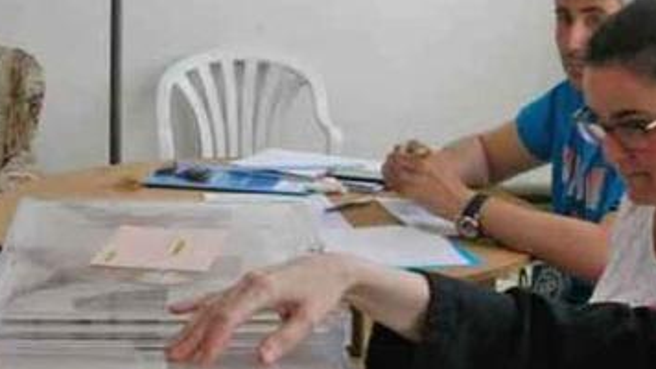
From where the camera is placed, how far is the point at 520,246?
2534mm

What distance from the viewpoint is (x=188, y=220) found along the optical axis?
177 centimetres

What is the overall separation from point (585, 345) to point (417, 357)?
0.18 metres

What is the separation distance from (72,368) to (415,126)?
3.50 m

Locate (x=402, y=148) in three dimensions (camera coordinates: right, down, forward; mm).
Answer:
(147, -71, 2828)

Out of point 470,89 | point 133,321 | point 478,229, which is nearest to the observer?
point 133,321

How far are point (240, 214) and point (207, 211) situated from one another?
0.04 meters

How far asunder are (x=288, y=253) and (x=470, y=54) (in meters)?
3.04

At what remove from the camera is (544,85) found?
4619mm

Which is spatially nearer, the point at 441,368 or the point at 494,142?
the point at 441,368

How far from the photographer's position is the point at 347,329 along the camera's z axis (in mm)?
1408

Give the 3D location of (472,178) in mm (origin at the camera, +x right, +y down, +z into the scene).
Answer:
(317, -14, 3137)

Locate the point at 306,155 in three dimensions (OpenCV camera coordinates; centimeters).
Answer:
(-5, -7, 332)

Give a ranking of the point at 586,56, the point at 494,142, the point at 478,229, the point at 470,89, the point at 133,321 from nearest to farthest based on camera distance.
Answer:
1. the point at 133,321
2. the point at 586,56
3. the point at 478,229
4. the point at 494,142
5. the point at 470,89

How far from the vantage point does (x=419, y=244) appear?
2544 millimetres

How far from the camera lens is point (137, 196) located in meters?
2.87

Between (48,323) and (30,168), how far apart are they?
296 cm

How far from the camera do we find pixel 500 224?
8.44ft

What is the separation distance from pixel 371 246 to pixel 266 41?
83.3 inches

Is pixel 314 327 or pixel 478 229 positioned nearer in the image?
pixel 314 327

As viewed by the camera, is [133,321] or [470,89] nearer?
[133,321]

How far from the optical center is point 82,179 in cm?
306

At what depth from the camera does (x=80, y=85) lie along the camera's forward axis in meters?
4.52
